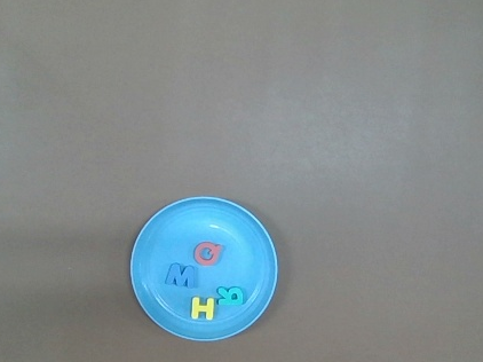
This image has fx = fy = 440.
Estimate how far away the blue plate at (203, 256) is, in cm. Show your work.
True span: about 19.7 cm
Opposite edges: (131, 269), (277, 269)
Span in pixels = 277 - 131 = 146 px
Depth = focal length * true span / span in pixels = 440 * 19.7 / 146 = 59.4 cm
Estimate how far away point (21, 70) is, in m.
0.581
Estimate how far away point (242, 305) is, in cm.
61.4
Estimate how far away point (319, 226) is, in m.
0.613
